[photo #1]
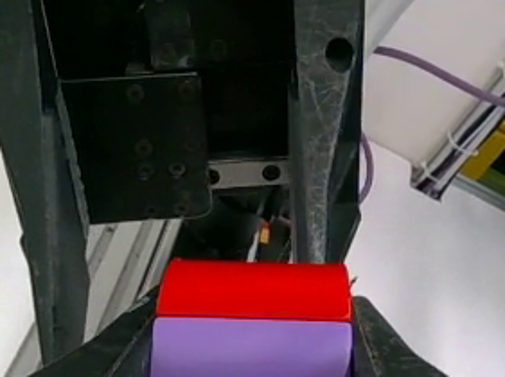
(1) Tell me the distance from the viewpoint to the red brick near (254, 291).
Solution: 12.0 cm.
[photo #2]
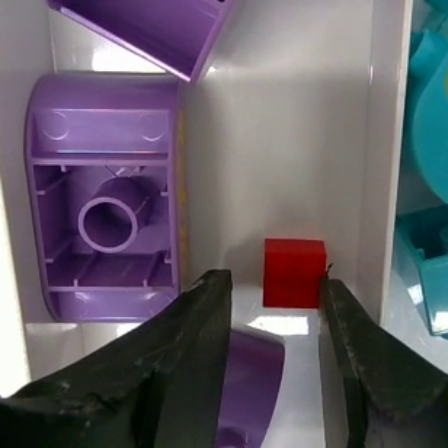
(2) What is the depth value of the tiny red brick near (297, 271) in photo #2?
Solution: 14.9 cm.
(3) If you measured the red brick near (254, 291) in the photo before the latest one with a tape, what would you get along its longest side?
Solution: 3.2 cm.
